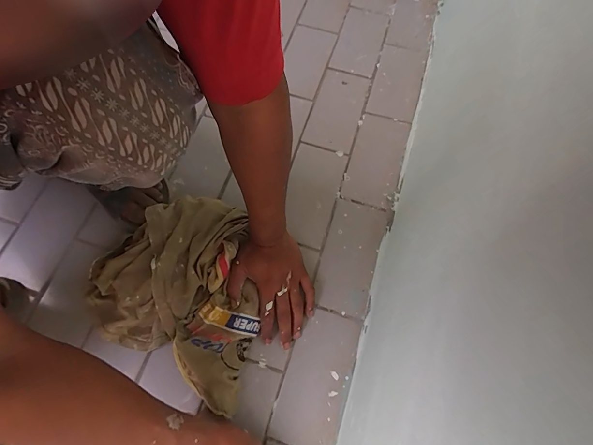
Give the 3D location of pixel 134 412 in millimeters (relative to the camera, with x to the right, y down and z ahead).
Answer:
(-169, 198, 354)

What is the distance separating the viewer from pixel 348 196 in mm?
626

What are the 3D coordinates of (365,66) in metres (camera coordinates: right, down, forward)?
(0.150, -0.336, 0.735)

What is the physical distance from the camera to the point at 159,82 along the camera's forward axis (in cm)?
26.0

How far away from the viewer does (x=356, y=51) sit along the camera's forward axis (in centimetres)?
75.0

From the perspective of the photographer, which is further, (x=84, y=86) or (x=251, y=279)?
(x=251, y=279)

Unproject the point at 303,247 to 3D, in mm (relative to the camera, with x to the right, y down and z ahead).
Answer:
(12, 43, 587)

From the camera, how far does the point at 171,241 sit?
1.741 feet

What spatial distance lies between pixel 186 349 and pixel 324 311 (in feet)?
0.713

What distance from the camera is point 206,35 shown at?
275mm

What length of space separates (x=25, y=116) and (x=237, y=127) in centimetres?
18.5

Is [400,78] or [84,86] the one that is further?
[400,78]

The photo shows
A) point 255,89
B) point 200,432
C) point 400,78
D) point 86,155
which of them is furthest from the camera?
point 400,78

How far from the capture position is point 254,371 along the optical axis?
513 millimetres

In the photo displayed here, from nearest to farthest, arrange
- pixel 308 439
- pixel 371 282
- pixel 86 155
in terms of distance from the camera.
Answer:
pixel 86 155, pixel 308 439, pixel 371 282

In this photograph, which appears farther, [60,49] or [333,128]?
[333,128]

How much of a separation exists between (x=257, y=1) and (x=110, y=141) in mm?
156

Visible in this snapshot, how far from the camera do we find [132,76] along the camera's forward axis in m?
0.243

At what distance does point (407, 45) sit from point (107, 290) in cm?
77.9

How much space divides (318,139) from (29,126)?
498mm

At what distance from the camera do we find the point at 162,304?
20.24 inches

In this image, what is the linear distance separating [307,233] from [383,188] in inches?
6.59

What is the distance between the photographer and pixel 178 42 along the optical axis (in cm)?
29.1
